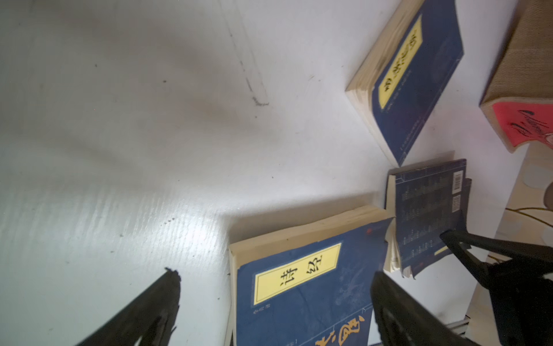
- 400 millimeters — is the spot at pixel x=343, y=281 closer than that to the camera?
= yep
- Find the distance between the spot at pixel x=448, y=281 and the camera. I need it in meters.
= 0.425
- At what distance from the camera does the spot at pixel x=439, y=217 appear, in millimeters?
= 299
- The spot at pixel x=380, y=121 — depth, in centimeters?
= 20.8
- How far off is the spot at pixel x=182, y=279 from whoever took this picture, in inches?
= 6.1
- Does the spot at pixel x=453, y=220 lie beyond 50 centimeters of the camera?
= nope
